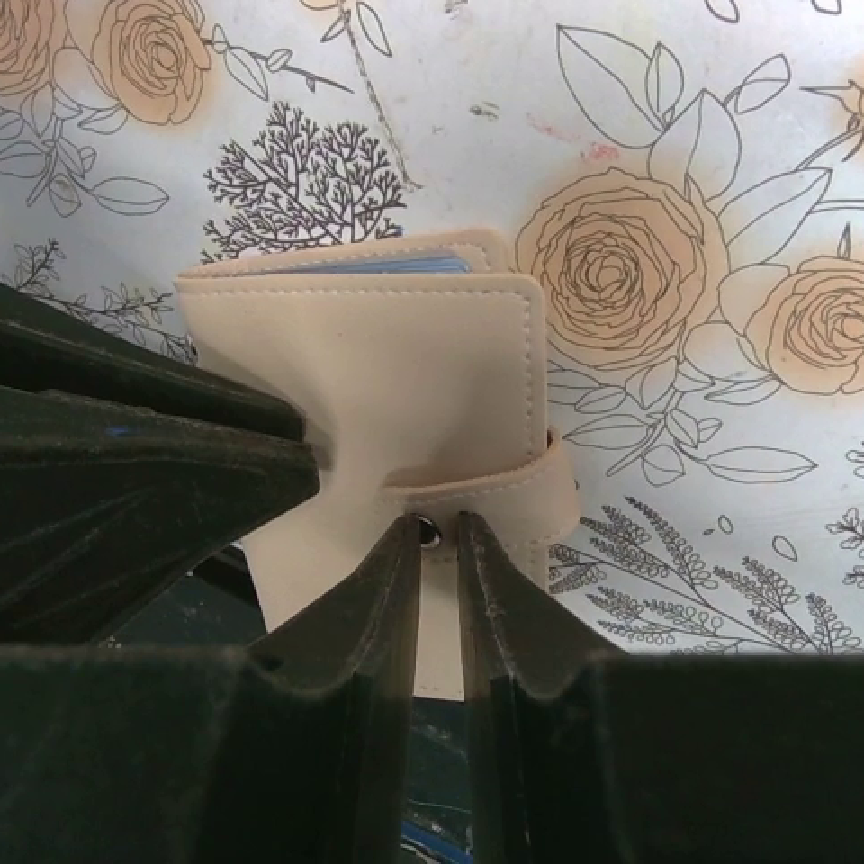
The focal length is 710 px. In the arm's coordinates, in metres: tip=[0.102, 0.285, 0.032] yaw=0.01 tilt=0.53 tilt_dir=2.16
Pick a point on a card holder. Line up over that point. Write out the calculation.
Card holder: pixel (402, 342)
Spot straight below the gripper: (444, 524)
Error right in the image ~ -0.010 m
Error up in the image ~ 0.039 m
Image right, in the arm's axes = (cos(yaw), sin(yaw)) = (cos(0.01), sin(0.01)) = (1.000, 0.010)
Image up, in the arm's axes = (-sin(yaw), cos(yaw)) = (-0.010, 1.000)
Move = error right * image right + error up * image up = -0.010 * (1.000, 0.010) + 0.039 * (-0.010, 1.000) = (-0.010, 0.039) m
Goal = tip + move = (0.102, 0.285) + (-0.010, 0.039) = (0.092, 0.324) m
Length of the move = sqrt((-0.010)**2 + 0.039**2) = 0.040 m
Lined up before the move (within 0.02 m)? 0.040 >= 0.02, so no
